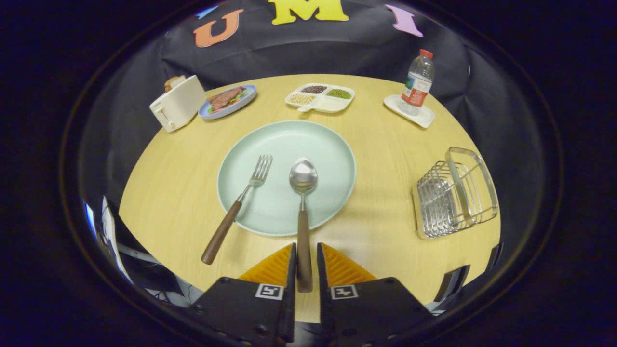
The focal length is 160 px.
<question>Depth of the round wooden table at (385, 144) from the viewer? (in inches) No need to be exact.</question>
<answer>approximately 11 inches</answer>
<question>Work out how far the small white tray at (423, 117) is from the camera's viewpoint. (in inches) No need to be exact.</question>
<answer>approximately 12 inches</answer>
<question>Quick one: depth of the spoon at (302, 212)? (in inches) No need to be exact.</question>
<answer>approximately 7 inches</answer>
